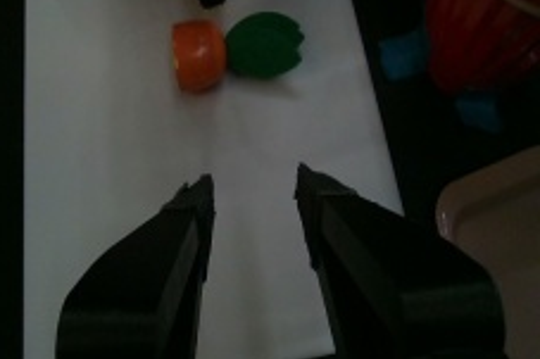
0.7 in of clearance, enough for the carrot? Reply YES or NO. NO
